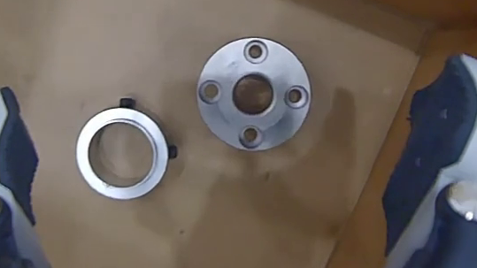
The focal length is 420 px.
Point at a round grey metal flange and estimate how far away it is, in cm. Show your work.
Location: (255, 95)
Endpoints: (243, 39), (264, 149)
Size in the image = √((264 - 243)² + (149 - 39)²) = 112 px
Actual size ≈ 5.4 cm
Distance = focal length · actual size / size in the image = 420 · 5.4 / 112 = 20.2 cm
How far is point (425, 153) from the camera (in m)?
0.087
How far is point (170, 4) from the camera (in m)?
0.228
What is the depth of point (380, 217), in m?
0.205
